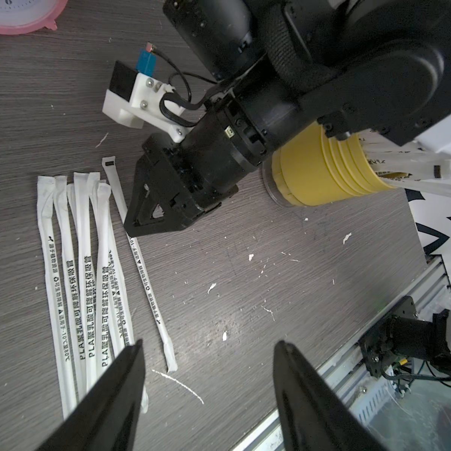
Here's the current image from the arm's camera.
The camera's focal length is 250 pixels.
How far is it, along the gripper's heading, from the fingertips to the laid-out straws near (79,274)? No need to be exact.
About 14 centimetres along the axis.

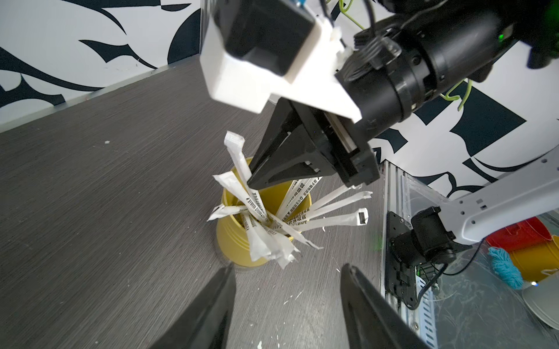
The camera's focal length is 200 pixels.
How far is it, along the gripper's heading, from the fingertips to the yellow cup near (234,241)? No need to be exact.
About 11 centimetres along the axis.

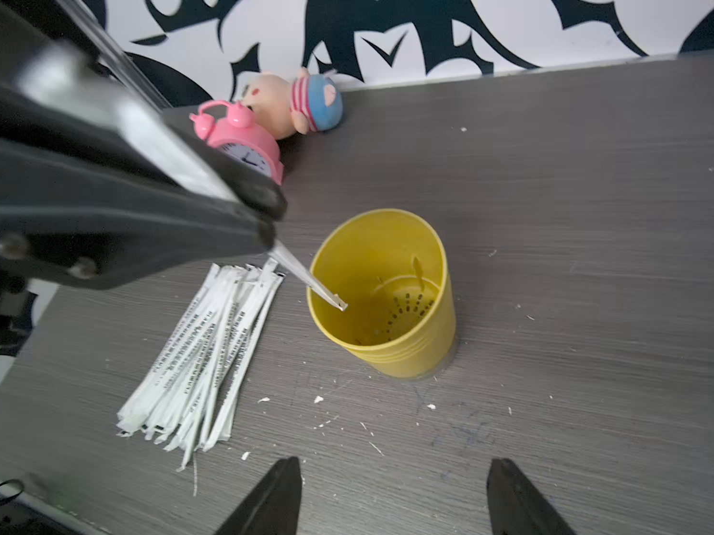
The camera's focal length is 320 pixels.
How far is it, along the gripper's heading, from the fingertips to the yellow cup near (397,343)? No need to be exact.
About 13 centimetres along the axis.

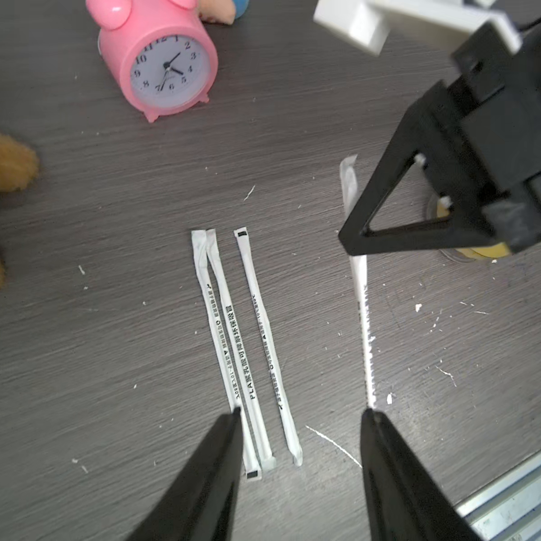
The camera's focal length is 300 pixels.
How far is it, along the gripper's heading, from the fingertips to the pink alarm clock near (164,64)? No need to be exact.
About 29 centimetres along the axis.

